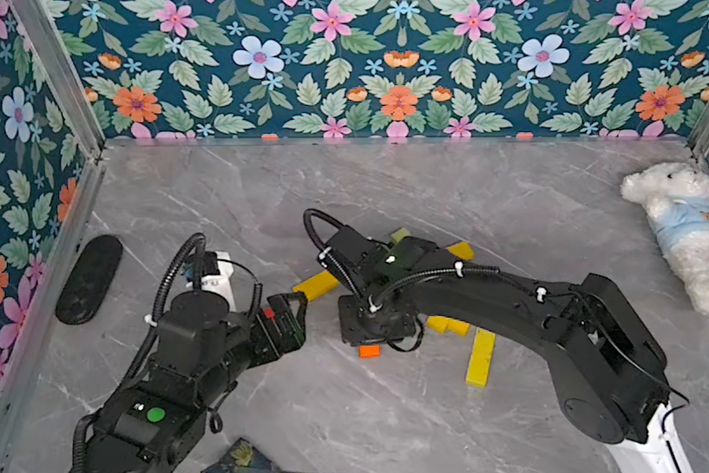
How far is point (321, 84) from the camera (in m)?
1.169
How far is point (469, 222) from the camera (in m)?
1.108
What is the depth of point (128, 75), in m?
1.144
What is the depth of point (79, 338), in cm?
96.9
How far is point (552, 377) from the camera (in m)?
0.569
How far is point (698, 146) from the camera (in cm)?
124.3
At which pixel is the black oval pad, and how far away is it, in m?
(95, 260), 1.019 m
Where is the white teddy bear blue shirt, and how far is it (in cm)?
(704, 247), 96.4 cm
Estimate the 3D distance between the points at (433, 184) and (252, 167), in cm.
33.8
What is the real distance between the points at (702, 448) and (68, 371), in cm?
90.5
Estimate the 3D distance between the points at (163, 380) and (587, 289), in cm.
40.8
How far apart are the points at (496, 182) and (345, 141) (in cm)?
30.5
